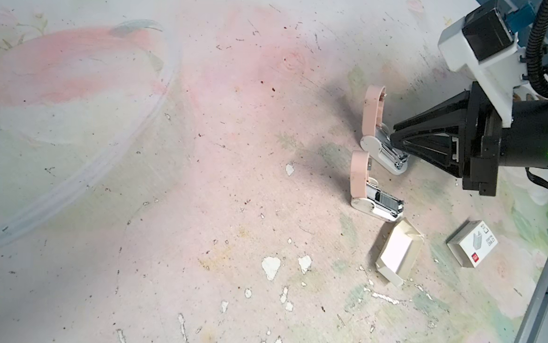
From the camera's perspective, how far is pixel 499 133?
0.872 feet

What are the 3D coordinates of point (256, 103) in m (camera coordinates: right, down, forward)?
(-0.020, -0.070, 0.363)

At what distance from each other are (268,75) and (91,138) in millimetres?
200

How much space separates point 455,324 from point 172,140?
13.78 inches

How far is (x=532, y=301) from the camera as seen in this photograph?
0.379 meters

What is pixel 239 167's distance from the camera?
1.071ft

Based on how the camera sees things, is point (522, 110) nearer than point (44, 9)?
Yes

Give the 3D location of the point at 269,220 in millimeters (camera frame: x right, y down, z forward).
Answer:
(-4, 47, 314)

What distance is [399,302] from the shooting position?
323 mm

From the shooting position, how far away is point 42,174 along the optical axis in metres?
0.270

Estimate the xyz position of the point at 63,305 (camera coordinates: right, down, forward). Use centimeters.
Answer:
(-16.1, 9.6, 24.0)

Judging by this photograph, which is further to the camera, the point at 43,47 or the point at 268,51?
the point at 268,51

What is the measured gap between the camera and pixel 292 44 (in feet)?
1.357

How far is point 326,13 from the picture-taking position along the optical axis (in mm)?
457

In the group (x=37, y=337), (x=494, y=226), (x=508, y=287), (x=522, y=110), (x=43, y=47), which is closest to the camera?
(x=37, y=337)

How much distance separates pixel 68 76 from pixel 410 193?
387mm

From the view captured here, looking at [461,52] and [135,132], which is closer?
[461,52]

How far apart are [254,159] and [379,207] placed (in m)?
0.144

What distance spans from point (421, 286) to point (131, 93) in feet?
1.176

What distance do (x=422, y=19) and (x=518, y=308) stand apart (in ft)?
1.369

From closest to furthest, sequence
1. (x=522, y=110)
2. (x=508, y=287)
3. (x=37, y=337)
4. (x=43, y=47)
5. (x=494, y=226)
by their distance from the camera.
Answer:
(x=37, y=337), (x=522, y=110), (x=43, y=47), (x=508, y=287), (x=494, y=226)

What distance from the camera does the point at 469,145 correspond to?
0.283m

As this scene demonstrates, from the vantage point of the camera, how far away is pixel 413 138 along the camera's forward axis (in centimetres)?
33.3
